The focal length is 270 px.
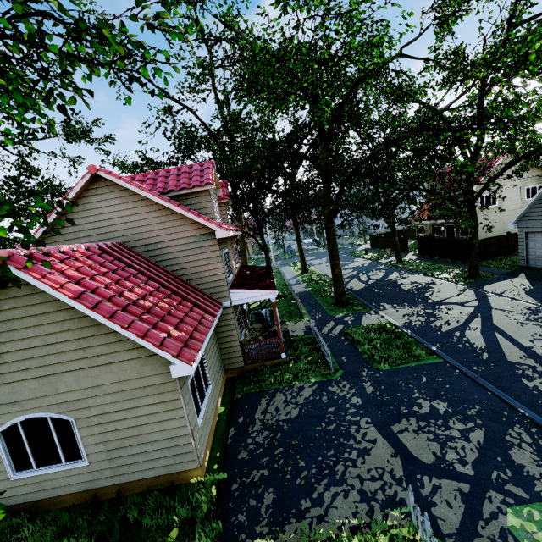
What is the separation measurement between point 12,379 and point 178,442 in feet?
14.0

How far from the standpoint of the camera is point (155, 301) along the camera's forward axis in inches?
314

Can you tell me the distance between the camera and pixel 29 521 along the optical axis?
6.74 m

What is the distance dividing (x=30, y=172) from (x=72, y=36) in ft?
69.8

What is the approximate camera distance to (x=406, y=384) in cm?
959

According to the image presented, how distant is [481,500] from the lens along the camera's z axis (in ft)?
18.2

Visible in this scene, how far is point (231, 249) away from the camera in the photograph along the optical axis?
50.9 ft

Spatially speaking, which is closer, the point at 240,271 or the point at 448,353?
the point at 448,353

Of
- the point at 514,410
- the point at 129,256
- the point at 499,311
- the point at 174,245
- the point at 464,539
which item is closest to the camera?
the point at 464,539

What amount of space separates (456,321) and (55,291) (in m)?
16.4

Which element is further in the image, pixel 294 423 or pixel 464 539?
pixel 294 423

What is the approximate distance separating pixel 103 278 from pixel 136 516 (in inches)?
229

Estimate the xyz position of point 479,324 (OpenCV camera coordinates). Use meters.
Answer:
(10.04, 2.59, 13.03)

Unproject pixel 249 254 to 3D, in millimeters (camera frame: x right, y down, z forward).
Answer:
(-4903, -3750, 61531)

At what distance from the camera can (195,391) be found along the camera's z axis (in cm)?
788

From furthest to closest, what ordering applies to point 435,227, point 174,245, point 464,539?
point 435,227
point 174,245
point 464,539

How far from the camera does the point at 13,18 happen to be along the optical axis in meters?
2.55

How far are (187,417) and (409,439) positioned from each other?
5.91m

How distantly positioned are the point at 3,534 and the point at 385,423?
994 cm

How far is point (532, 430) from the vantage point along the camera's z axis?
23.0 ft

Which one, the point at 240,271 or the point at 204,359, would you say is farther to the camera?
the point at 240,271

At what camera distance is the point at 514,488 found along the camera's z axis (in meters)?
5.69

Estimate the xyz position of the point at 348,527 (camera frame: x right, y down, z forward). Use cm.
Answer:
(156, 515, 545)
